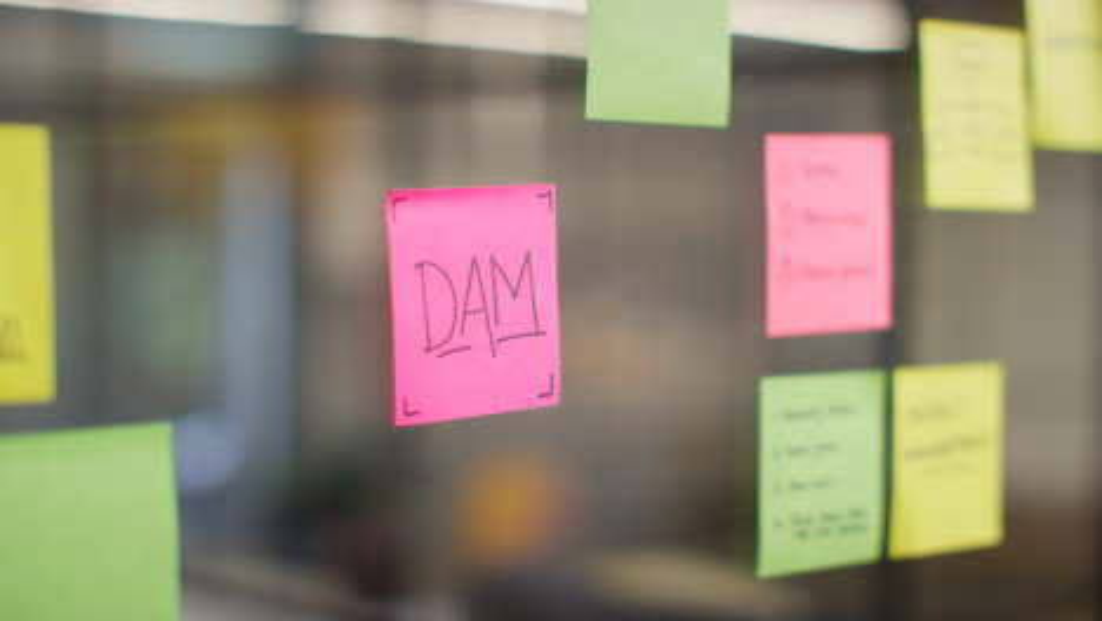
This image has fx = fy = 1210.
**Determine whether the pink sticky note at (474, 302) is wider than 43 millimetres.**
Yes.

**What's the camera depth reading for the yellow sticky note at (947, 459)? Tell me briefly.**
Close to 487 millimetres.

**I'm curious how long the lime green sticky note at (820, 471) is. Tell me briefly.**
75 millimetres or so.

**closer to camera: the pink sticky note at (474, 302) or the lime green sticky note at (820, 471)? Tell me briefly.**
The pink sticky note, I think.

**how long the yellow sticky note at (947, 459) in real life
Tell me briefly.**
It comes to about 76 millimetres.

